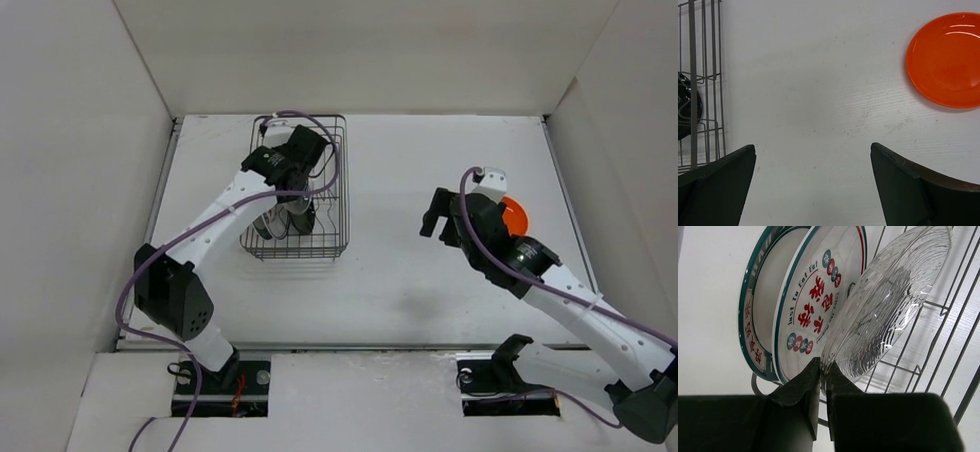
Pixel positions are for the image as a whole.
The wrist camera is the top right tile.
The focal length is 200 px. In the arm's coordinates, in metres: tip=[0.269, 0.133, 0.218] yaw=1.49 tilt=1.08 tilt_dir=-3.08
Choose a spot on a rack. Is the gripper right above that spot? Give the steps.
Rack: at (705, 76)
Where the gripper would land: (846, 154)
Gap right in the image ≈ -0.295 m
Gap up in the image ≈ 0.171 m
Image right, in the arm's axes = (cos(yaw), sin(yaw)) = (cos(1.49), sin(1.49)) = (0.081, 0.997)
Image up, in the arm's axes = (-sin(yaw), cos(yaw)) = (-0.997, 0.081)
Move = gap right × image right + gap up × image up = -0.295 × (0.081, 0.997) + 0.171 × (-0.997, 0.081) = (-0.194, -0.280) m
Target = tip + move = (0.269, 0.133) + (-0.194, -0.280) = (0.075, -0.147) m
Length of the move = √((-0.194)² + (-0.280)²) = 0.341 m
Lined up (within 0.02 m)? 0.341 ≥ 0.02, so no
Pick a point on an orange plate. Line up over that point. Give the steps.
Orange plate: at (946, 59)
Where the gripper would land: (846, 154)
Gap right in the image ≈ 0.163 m
Gap up in the image ≈ 0.145 m
Image right, in the arm's axes = (cos(yaw), sin(yaw)) = (cos(1.49), sin(1.49)) = (0.081, 0.997)
Image up, in the arm's axes = (-sin(yaw), cos(yaw)) = (-0.997, 0.081)
Move = gap right × image right + gap up × image up = 0.163 × (0.081, 0.997) + 0.145 × (-0.997, 0.081) = (-0.131, 0.174) m
Target = tip + move = (0.269, 0.133) + (-0.131, 0.174) = (0.138, 0.307) m
Length of the move = √((-0.131)² + 0.174²) = 0.218 m
Lined up already (within 0.02 m)? 0.218 ≥ 0.02, so no
